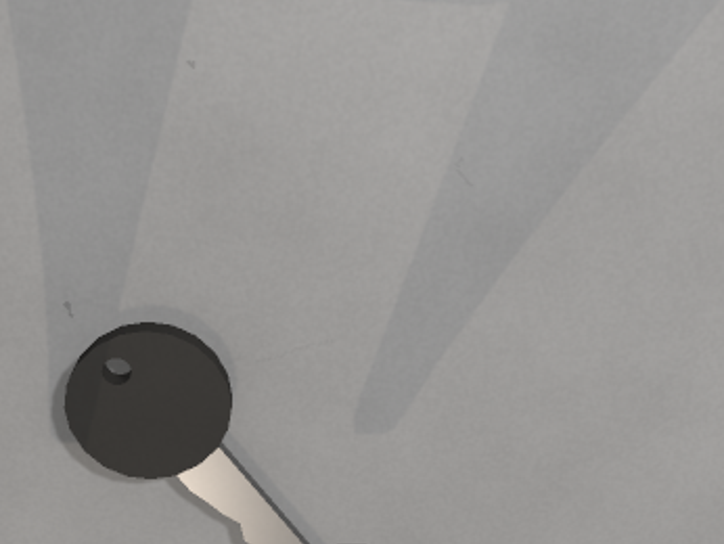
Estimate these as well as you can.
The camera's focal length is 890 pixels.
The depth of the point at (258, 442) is 0.129 m.
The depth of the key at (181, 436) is 0.123 m.
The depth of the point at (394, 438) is 0.131 m.
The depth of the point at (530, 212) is 0.121 m.
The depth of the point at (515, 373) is 0.129 m.
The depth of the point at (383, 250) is 0.120 m.
